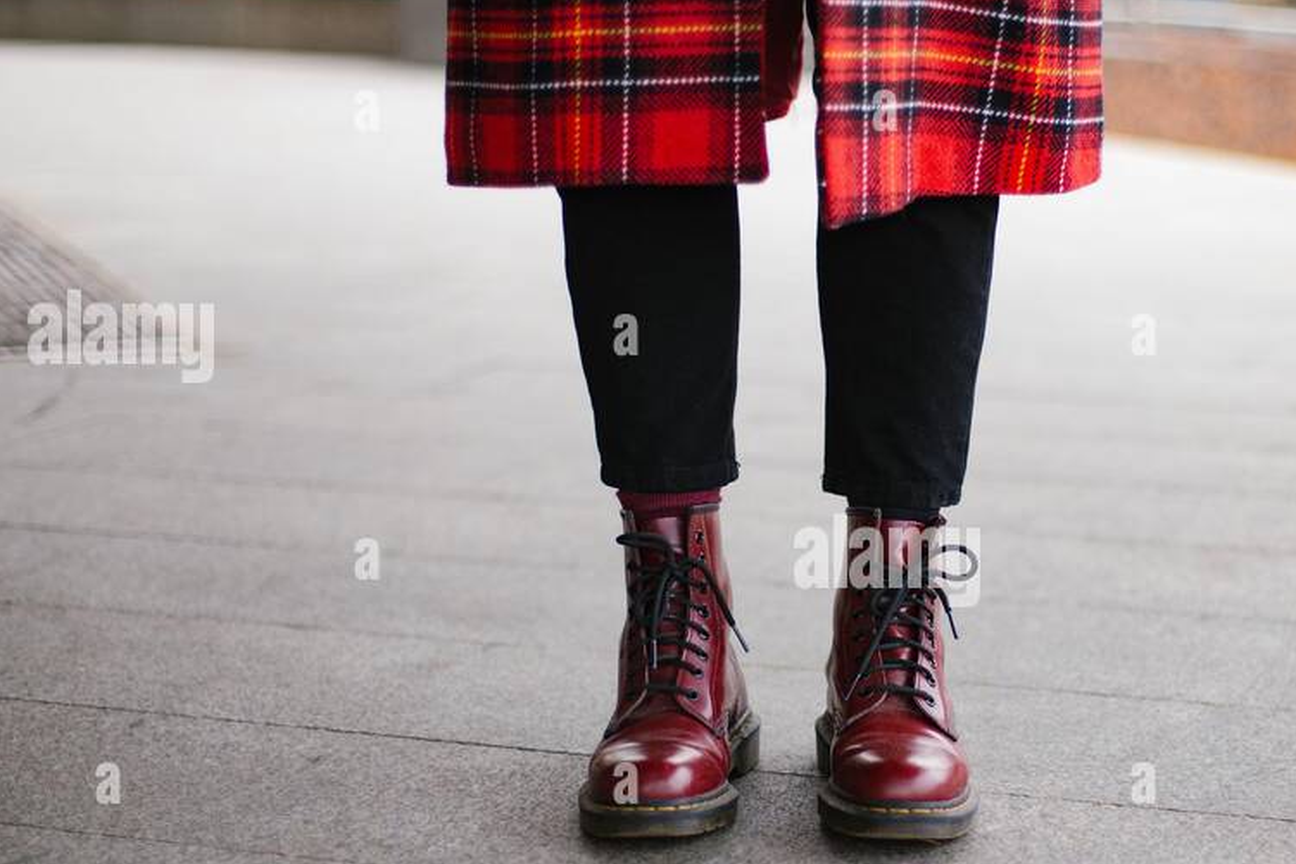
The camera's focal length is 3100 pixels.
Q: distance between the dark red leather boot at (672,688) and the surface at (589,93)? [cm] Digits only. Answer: 40
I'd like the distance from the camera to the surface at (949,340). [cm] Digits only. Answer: 207
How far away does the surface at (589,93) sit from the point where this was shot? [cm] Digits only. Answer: 203
